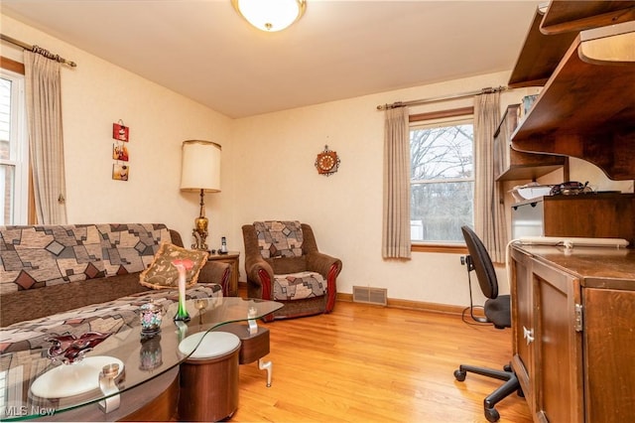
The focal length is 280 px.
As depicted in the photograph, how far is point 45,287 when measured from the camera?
1.87m

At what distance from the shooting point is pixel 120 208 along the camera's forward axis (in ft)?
9.36

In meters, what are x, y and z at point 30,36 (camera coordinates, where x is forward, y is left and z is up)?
(2.23, 2.26, 1.38)

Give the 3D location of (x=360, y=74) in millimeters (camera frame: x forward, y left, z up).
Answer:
(3006, -458, 1447)

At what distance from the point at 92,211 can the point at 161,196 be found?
0.72 meters

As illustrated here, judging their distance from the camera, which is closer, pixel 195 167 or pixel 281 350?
pixel 281 350

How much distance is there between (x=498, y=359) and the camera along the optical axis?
2031 mm

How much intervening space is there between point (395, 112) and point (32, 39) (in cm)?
335

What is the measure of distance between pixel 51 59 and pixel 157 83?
1.00m

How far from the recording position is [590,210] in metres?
1.38

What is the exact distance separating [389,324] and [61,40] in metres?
3.87

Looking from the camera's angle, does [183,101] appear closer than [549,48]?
No

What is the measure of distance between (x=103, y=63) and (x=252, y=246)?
2303 millimetres

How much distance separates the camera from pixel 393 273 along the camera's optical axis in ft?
10.9

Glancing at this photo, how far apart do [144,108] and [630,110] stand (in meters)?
3.73

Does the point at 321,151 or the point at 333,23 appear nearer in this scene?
the point at 333,23

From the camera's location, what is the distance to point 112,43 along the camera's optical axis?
2.45 metres

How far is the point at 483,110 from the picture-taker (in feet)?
9.55

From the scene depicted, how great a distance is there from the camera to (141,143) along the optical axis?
120 inches

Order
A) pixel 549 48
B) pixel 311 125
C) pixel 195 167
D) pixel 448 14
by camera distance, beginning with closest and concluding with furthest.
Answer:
1. pixel 549 48
2. pixel 448 14
3. pixel 195 167
4. pixel 311 125

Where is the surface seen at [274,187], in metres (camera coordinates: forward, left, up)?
(4.08, 0.62, 0.35)

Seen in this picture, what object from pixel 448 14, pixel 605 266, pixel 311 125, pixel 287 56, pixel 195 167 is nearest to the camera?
pixel 605 266

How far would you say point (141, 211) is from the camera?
3055 millimetres
